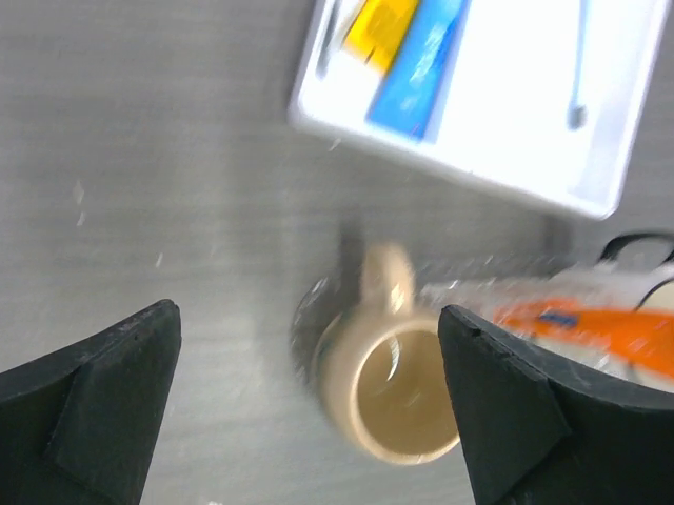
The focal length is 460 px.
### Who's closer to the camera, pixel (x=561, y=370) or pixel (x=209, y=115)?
Pixel (x=561, y=370), I think.

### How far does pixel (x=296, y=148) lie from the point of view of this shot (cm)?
That's 33.1 centimetres.

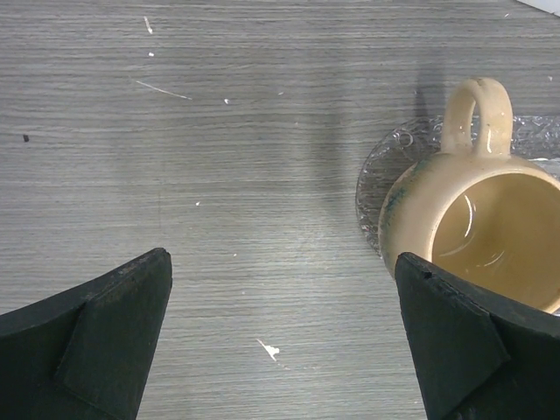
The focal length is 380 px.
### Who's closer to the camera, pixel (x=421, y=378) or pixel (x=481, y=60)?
Pixel (x=421, y=378), I think.

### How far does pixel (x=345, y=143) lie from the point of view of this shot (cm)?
That's 26.3 centimetres.

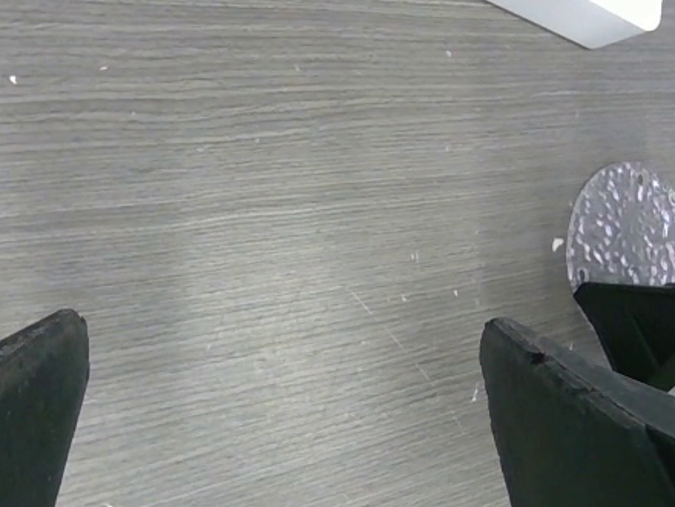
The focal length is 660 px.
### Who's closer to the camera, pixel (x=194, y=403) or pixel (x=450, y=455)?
Pixel (x=194, y=403), I think.

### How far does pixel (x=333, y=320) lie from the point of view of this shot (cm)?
That's 32.8 centimetres.

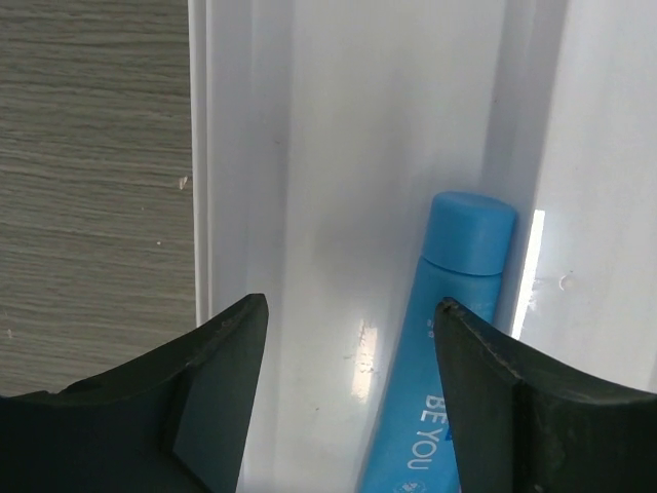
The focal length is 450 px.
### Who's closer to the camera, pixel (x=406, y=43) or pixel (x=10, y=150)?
Pixel (x=406, y=43), I think.

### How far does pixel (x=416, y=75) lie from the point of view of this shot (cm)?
That's 15.8 centimetres.

